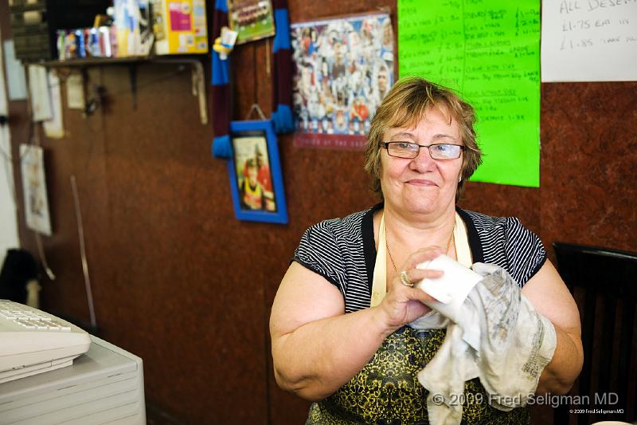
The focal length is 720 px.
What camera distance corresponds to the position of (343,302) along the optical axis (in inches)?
70.8

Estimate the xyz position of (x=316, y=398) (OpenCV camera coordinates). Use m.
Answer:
(0.00, 0.44, 1.73)

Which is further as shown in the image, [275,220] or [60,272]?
[60,272]

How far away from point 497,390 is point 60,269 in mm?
3916

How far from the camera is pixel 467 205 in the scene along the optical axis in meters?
2.33

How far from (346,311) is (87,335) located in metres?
0.61

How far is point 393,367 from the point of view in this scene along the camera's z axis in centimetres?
170

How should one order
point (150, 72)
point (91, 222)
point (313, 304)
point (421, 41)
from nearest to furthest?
point (313, 304) → point (421, 41) → point (150, 72) → point (91, 222)

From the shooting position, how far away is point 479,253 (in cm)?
182

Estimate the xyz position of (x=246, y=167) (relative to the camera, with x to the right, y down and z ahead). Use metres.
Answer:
(-0.31, -0.19, 3.07)

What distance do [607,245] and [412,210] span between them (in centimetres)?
59

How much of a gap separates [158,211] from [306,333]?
87.8 inches

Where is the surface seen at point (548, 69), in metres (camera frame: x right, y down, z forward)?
(0.64, -0.40, 2.01)

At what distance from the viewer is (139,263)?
399 cm

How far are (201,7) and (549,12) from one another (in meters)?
1.58

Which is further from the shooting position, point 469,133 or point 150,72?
point 150,72

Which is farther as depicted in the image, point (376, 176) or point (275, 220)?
point (275, 220)

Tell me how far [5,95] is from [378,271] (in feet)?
14.2

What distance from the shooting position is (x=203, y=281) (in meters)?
3.52

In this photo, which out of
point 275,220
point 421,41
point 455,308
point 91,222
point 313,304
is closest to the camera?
point 455,308

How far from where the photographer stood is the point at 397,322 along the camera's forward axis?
1.56 m

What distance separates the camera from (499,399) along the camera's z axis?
5.33 feet

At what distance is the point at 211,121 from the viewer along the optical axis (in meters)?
3.30
